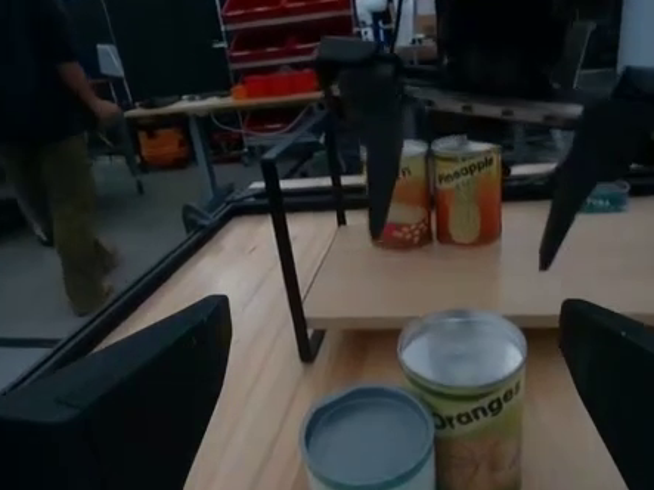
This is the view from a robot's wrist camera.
<question>How far away along the pointing direction is the can near [368, 434] from the gripper fingertips?</question>
<answer>Something like 3.5 inches.</answer>
<question>Report the distance the grey lid near [464, 346] lies ahead of the fingertips along the gripper's heading.</question>
<answer>It's 5.0 inches.</answer>
<question>What left-right and up-down translation of the end effector aligns it with the can near [368, 434], leaving depth alone?</question>
<answer>The move is 0.3 inches to the left and 4.4 inches down.</answer>
